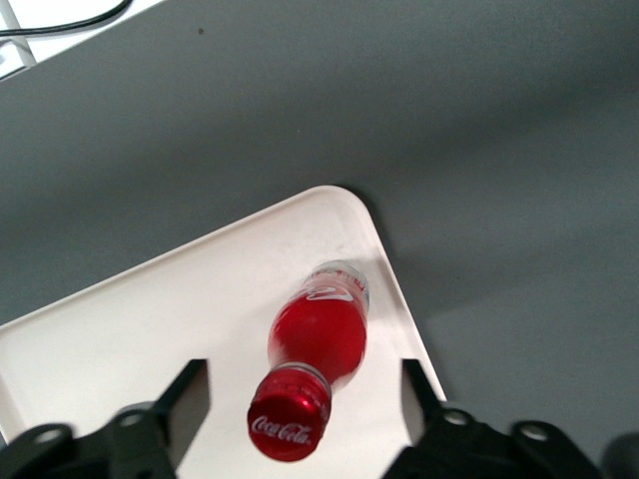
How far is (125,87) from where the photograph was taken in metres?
0.302

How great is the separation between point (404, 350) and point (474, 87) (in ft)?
0.671

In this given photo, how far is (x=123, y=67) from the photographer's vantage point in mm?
301

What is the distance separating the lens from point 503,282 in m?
0.289

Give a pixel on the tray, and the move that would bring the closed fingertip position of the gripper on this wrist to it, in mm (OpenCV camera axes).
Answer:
(151,319), offset (-134, 13, 165)

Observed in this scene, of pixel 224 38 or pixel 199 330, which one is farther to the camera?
pixel 199 330

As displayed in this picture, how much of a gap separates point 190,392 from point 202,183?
20.9 centimetres

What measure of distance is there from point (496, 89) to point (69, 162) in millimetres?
339

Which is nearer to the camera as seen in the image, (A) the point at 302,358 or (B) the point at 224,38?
(A) the point at 302,358

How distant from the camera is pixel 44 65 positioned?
12.07 inches

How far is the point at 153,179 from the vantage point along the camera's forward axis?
0.307 meters

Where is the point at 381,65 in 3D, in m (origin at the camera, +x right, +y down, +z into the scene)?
(0.043, -0.129, 0.282)

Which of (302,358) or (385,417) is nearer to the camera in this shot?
(302,358)

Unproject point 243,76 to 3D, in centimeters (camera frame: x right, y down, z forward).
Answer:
(-6.2, -12.5, 29.3)

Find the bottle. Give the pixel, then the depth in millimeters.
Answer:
(317, 333), 177 millimeters

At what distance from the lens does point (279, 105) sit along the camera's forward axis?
29.2 cm

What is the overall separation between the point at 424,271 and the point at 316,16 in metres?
0.208

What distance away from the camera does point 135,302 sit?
320mm

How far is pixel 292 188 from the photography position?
0.298 m
